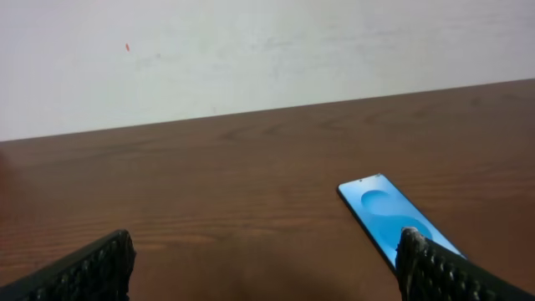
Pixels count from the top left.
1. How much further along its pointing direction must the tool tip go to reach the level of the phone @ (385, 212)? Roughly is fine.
I'd say 0.19 metres.
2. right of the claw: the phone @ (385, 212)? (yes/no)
yes
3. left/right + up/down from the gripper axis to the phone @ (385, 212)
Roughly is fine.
Go 0.14 metres to the right and 0.14 metres down.
